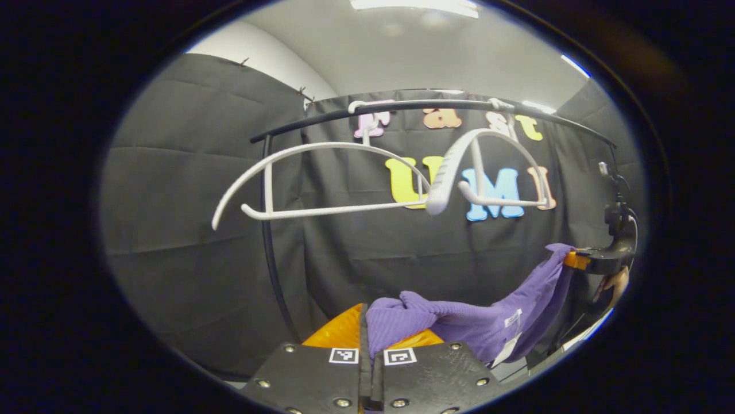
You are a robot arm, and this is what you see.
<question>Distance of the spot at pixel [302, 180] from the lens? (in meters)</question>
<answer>1.069 meters</answer>
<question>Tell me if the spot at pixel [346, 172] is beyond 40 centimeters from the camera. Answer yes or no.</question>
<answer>yes</answer>
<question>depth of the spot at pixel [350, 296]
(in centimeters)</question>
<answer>88.5 centimeters</answer>
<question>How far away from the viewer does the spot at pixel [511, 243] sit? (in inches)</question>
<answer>27.2 inches</answer>
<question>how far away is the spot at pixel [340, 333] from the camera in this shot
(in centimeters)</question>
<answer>7.9 centimeters</answer>
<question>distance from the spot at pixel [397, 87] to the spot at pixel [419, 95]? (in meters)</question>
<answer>1.902 meters</answer>
